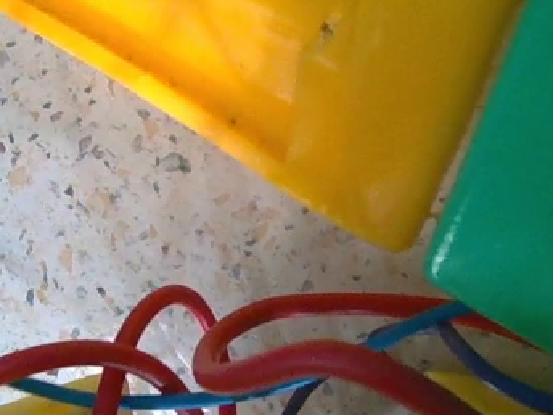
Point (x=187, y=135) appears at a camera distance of 0.113 m.
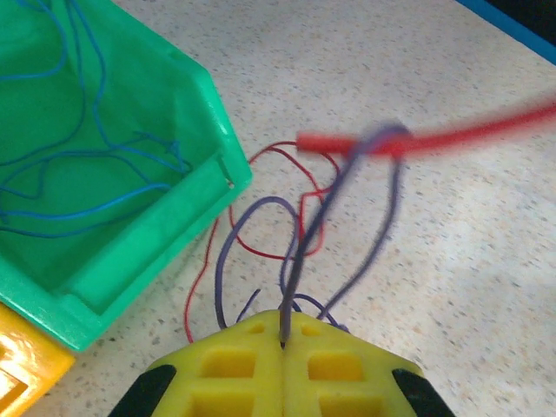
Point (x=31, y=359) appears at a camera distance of 0.125 m.
